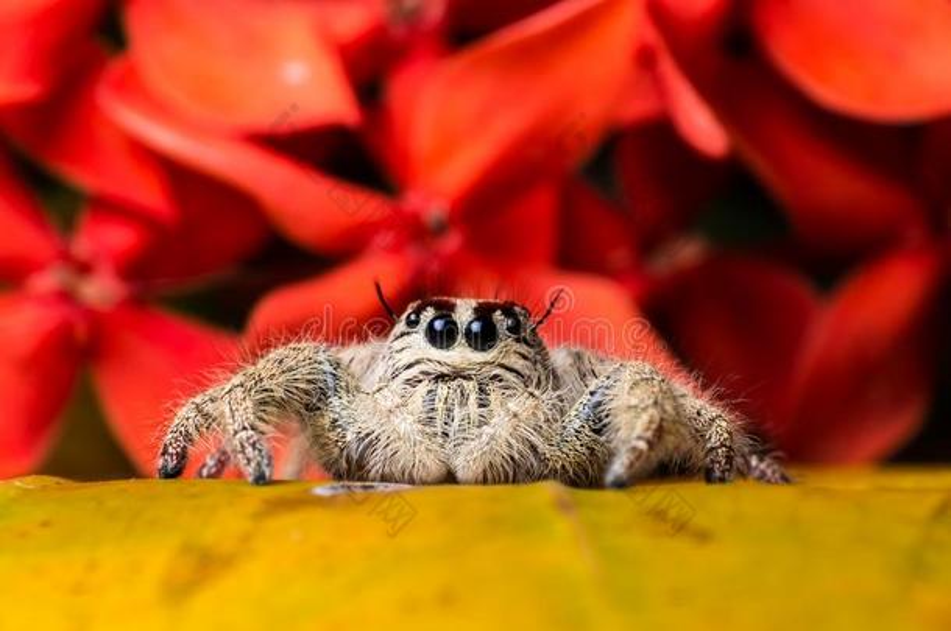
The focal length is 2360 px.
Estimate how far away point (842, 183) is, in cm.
10.3
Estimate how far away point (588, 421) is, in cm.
7.6
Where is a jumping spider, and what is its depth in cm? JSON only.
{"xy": [463, 410], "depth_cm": 7.4}
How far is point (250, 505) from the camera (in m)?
0.068
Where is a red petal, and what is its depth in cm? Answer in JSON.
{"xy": [253, 173], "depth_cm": 9.5}
